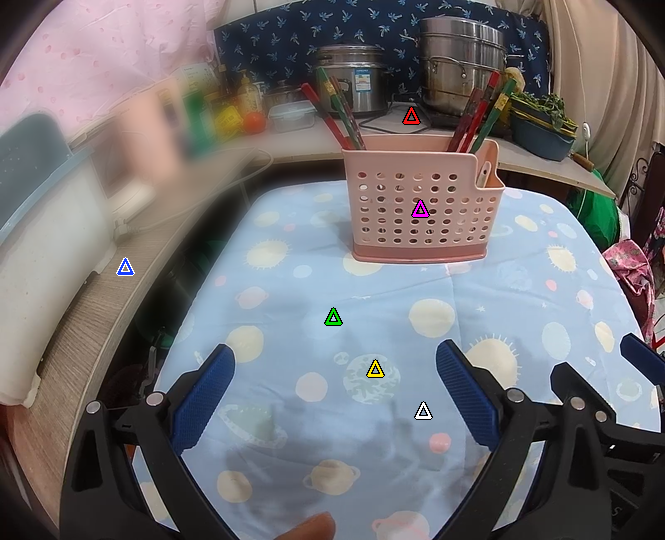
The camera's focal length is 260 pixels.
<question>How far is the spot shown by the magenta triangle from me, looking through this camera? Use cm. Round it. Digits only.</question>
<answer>26</answer>
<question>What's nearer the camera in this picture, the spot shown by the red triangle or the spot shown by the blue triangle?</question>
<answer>spot shown by the blue triangle</answer>
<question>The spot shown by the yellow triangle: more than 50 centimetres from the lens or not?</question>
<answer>no</answer>
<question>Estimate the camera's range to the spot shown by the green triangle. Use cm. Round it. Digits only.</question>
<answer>27</answer>
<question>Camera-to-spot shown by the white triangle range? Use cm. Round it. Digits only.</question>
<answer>19</answer>
